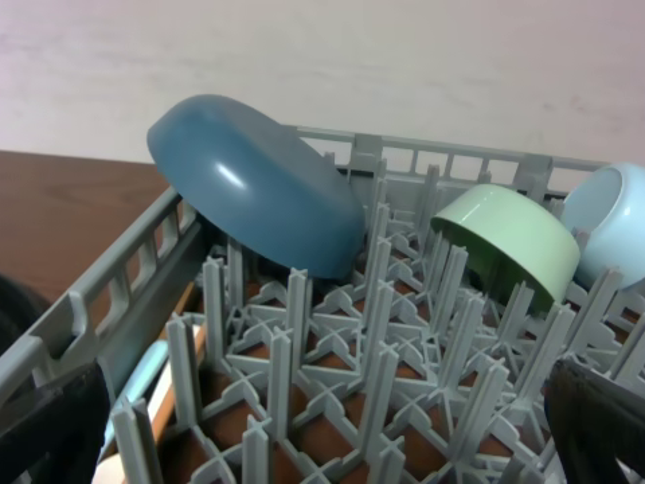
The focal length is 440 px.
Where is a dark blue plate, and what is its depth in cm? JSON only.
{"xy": [257, 175], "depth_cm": 28.3}
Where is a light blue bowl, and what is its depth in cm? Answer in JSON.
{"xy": [632, 214], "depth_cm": 33.9}
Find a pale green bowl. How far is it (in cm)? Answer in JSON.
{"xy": [511, 242], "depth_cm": 29.5}
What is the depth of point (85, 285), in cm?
22.1
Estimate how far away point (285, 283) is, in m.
0.379
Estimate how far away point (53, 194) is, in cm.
50.4
